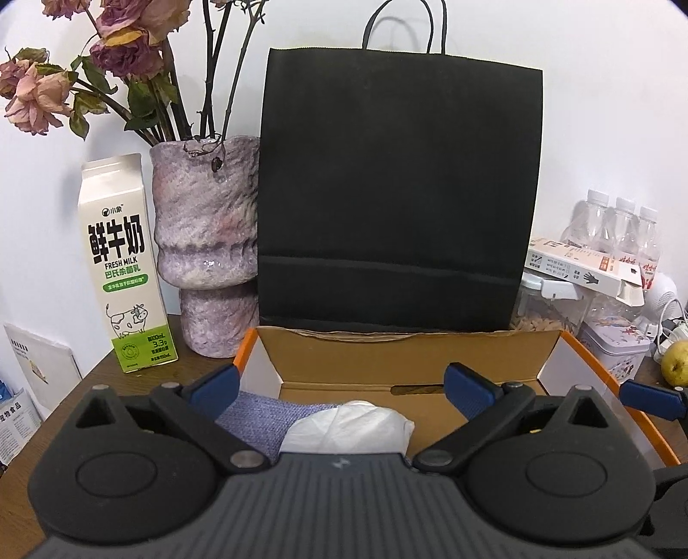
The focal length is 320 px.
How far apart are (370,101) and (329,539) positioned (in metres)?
0.280

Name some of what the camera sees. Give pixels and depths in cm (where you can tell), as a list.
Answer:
- table [206,365]
- black paper bag [395,193]: 26.3 cm
- vase [206,240]: 27.6 cm
- blue-grey cloth [258,413]: 19.6 cm
- white crumpled bag [348,425]: 20.7 cm

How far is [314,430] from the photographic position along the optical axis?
201mm

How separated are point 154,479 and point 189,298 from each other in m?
0.305

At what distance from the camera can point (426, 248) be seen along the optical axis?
10.89 inches

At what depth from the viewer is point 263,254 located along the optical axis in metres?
0.293

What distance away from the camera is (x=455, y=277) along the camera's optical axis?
281mm

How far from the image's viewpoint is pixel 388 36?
0.958ft

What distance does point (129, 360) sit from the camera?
0.296 m

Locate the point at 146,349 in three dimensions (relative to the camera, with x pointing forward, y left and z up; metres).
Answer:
(0.305, 0.218, -0.070)

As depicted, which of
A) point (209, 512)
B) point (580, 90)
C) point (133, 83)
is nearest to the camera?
point (209, 512)

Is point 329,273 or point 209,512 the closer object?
point 209,512

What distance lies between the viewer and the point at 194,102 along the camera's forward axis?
1.108 feet

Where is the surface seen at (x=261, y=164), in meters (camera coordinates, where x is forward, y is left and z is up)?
(0.264, 0.071, 0.109)

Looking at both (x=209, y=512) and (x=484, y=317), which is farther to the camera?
(x=484, y=317)

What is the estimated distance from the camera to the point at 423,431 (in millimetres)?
259

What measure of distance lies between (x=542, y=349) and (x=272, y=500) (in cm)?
34.1

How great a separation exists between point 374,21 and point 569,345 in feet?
1.398
